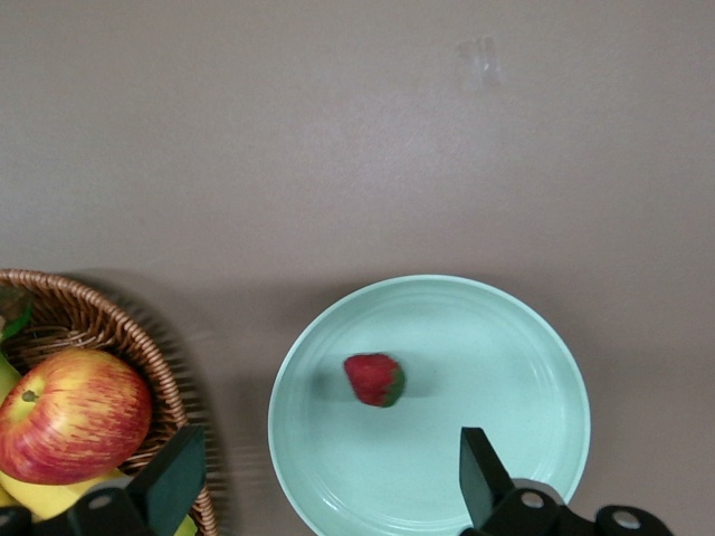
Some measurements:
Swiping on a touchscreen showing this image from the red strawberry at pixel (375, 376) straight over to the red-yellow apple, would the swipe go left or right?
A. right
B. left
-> B
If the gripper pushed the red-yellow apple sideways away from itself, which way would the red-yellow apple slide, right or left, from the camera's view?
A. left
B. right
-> A
